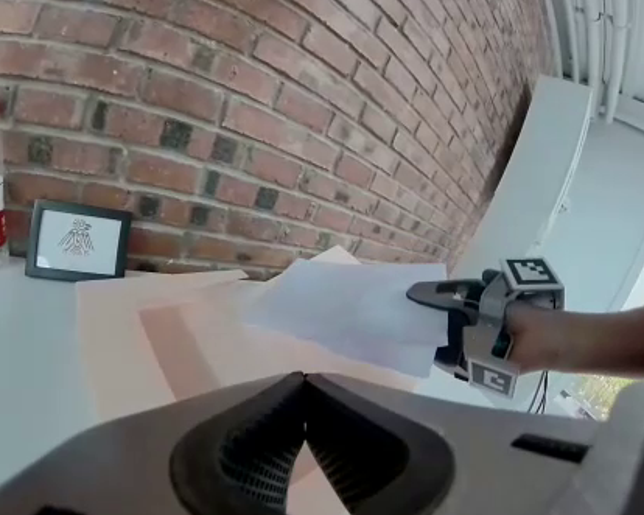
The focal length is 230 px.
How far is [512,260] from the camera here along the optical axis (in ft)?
0.828

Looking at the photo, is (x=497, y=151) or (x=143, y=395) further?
(x=497, y=151)

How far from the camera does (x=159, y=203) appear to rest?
1.029 feet

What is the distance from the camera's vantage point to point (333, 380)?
0.097 meters

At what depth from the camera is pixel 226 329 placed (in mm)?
316

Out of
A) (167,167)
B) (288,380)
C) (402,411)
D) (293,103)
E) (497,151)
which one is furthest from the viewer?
(497,151)

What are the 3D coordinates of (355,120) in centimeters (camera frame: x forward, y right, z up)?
(44.3, 7.2, 28.0)

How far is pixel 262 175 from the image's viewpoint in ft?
1.295

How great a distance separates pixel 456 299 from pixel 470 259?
2.879 feet

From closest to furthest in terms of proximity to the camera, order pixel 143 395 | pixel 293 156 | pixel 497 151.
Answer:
1. pixel 143 395
2. pixel 293 156
3. pixel 497 151

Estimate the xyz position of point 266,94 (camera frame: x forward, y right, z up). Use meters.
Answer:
(0.326, -0.084, 0.264)

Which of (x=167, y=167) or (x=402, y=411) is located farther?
(x=167, y=167)

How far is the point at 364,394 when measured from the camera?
0.085 metres

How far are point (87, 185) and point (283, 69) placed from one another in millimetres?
351

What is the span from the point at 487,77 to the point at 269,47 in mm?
790

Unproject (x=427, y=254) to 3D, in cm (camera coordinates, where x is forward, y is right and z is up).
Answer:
(94.1, 43.6, 1.4)

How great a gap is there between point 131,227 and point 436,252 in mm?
1059

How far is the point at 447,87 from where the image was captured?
53.5 centimetres

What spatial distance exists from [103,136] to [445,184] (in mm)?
907

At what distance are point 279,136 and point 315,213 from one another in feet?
0.606

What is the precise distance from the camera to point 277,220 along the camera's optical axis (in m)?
0.461

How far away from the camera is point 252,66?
0.290 metres
